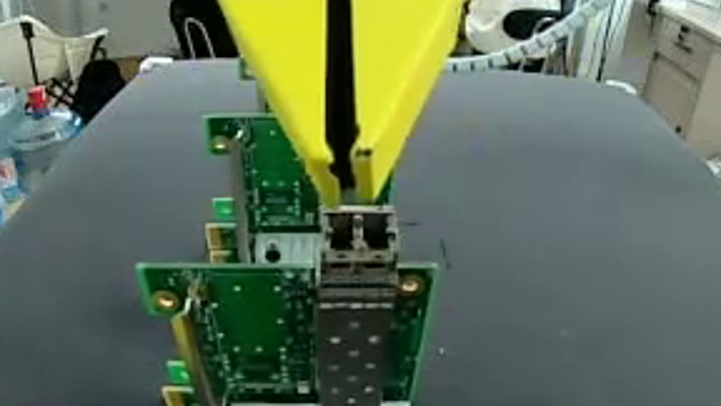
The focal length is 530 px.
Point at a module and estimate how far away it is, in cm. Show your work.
Location: (299, 319)
Opposite edges: (146, 301), (421, 342)
Size in the image = √((421 − 146)² + (342 − 301)²) = 278 px
True size ≈ 6.4 cm
Distance from the camera = focal length × true size ÷ size in the image = 530 × 6.4 ÷ 278 = 12.2 cm
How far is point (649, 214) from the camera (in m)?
0.424
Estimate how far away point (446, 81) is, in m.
0.629
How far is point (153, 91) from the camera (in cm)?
57.8
